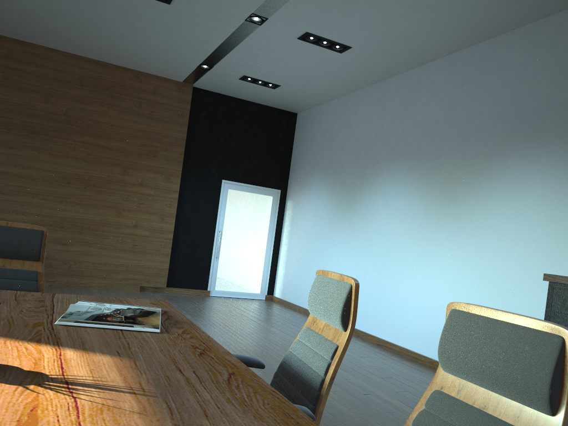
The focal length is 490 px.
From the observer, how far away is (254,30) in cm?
604

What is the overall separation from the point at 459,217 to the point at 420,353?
1657 mm

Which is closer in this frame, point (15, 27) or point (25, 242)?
point (25, 242)

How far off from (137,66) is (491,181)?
5848 mm

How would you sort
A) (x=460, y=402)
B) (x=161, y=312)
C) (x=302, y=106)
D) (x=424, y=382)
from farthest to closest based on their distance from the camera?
(x=302, y=106), (x=424, y=382), (x=161, y=312), (x=460, y=402)

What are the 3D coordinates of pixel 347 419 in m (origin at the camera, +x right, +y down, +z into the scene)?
(0.46, 1.33, 3.56)

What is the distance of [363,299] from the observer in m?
6.96

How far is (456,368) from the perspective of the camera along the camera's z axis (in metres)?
1.36

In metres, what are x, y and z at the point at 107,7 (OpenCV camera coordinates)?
(-2.12, -2.75, 5.91)

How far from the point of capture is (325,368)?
1.83 m

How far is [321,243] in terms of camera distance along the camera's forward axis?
8.21 m

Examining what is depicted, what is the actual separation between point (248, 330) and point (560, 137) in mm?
4108

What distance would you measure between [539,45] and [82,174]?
664 cm

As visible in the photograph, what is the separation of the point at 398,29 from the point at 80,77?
5.15 metres

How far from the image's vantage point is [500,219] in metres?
4.99

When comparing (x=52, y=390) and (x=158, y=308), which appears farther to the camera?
(x=158, y=308)

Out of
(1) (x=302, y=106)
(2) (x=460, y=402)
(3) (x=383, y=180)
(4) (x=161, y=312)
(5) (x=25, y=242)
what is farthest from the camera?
(1) (x=302, y=106)

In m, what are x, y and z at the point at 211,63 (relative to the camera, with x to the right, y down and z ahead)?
(-1.10, -2.61, 7.44)

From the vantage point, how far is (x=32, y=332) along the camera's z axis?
1704 millimetres

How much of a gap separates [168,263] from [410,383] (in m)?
5.14

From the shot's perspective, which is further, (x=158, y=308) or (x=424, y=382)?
(x=424, y=382)

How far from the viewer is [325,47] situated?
20.4 ft

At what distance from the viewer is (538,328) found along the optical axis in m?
1.18
